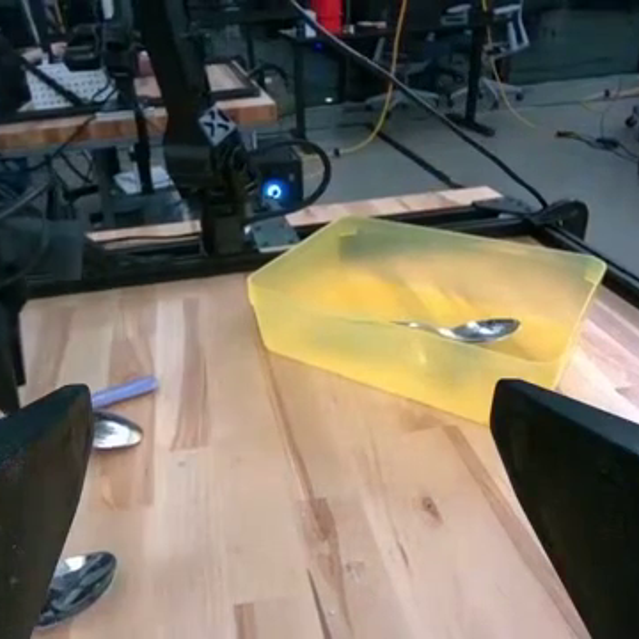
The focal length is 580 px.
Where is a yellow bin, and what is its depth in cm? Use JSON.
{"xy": [378, 272], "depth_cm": 61.7}
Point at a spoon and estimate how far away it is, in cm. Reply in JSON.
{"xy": [496, 327], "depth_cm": 49.1}
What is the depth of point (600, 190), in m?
3.18
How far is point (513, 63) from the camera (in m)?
5.01
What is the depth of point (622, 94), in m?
4.80
